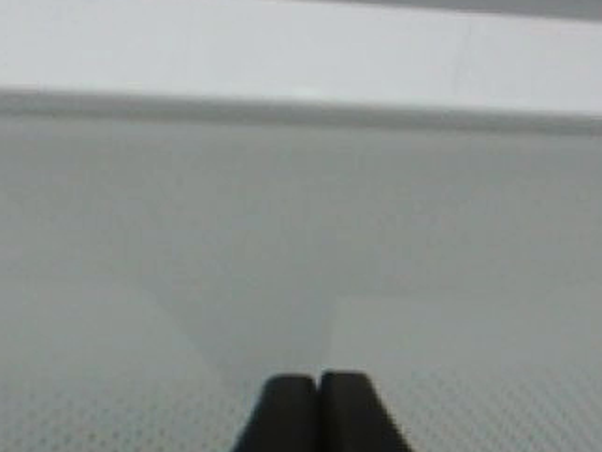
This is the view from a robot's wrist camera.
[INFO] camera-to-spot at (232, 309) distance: 12.2 cm
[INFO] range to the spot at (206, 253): 11.7 cm
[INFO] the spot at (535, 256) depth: 12.6 cm
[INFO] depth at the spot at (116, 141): 10.8 cm
